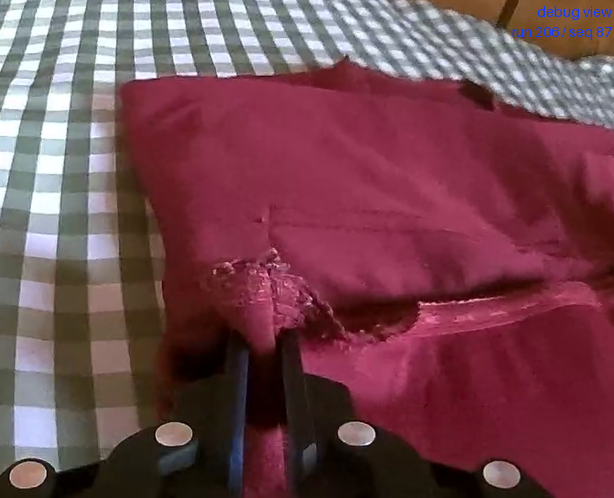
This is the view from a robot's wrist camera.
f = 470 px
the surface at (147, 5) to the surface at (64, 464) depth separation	23.3 centimeters
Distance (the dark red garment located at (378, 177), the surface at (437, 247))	5.1 centimeters
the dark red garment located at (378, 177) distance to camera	23.8 centimeters
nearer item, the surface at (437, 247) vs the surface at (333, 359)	the surface at (333, 359)
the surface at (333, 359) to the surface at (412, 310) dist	4.6 centimeters
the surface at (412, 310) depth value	18.6 centimeters
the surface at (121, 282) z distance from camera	18.6 centimeters
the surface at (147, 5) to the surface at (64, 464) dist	37.4 centimeters
